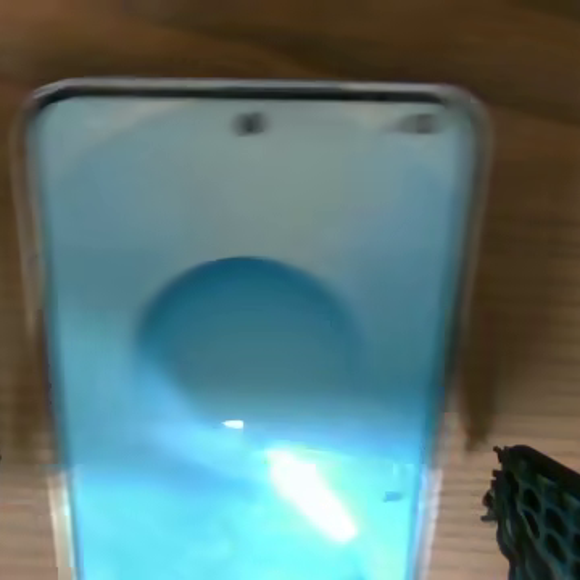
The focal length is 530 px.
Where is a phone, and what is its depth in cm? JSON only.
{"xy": [250, 210], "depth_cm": 8.1}
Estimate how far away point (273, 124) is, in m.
0.077
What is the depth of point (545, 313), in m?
0.096
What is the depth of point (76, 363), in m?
0.088
